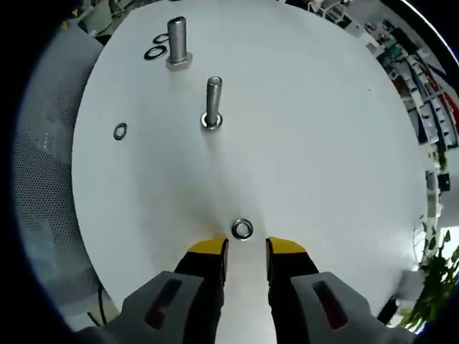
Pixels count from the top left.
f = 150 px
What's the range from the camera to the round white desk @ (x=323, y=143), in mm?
164 mm
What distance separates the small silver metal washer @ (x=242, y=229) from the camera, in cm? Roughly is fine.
13 cm
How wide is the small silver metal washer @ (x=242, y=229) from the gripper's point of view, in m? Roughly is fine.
0.02 m
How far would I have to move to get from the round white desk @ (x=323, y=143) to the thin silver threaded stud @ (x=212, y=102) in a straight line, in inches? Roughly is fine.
5 in
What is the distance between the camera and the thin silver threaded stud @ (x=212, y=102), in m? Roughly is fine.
0.10 m
